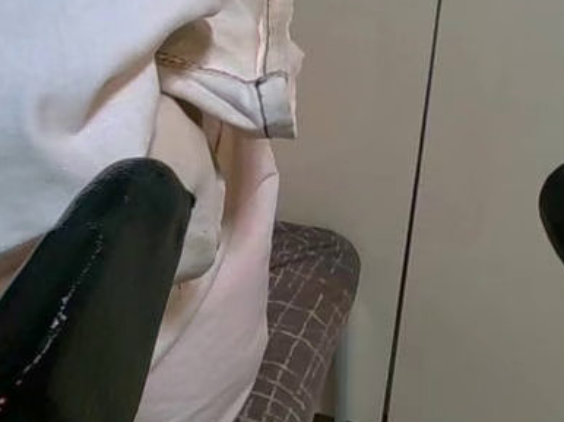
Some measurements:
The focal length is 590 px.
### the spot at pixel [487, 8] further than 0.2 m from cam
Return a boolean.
true

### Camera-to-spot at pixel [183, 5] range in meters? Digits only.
0.185

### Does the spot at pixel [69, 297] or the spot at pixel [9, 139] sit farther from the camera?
spot at pixel [9, 139]

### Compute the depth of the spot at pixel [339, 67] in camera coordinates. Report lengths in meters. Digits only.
0.492

